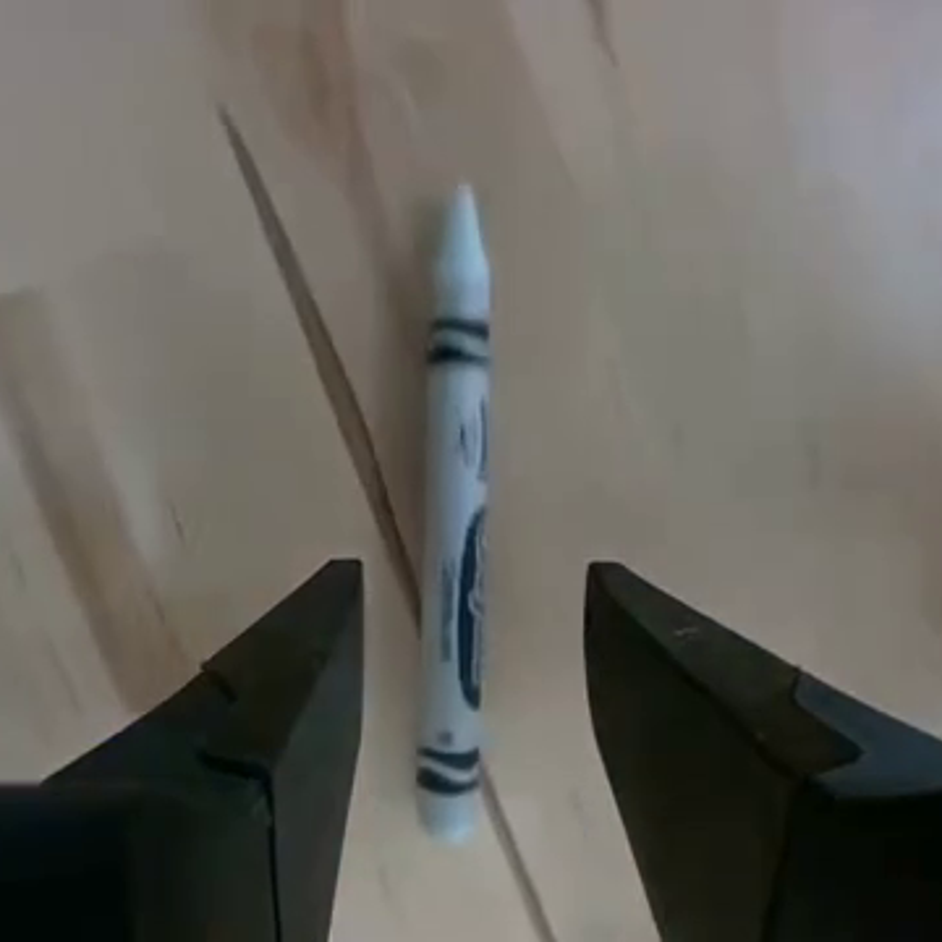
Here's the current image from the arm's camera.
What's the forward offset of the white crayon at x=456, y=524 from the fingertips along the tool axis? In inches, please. 0.5
